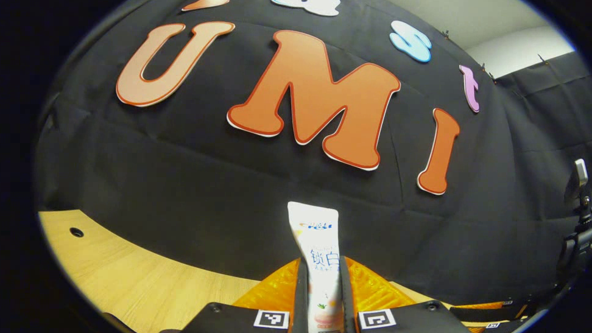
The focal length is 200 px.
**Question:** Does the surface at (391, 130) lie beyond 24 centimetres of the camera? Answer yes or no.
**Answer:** Yes.

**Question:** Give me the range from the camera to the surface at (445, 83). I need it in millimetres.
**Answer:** Around 477 millimetres.

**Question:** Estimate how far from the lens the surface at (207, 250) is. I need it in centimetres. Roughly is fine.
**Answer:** I'd estimate 39 centimetres.

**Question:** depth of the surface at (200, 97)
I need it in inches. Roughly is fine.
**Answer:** The camera is 14 inches from the surface at (200, 97).

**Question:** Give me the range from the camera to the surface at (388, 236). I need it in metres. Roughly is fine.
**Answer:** The camera is 0.45 metres from the surface at (388, 236).

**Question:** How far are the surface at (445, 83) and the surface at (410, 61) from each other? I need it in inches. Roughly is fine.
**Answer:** About 7 inches apart.

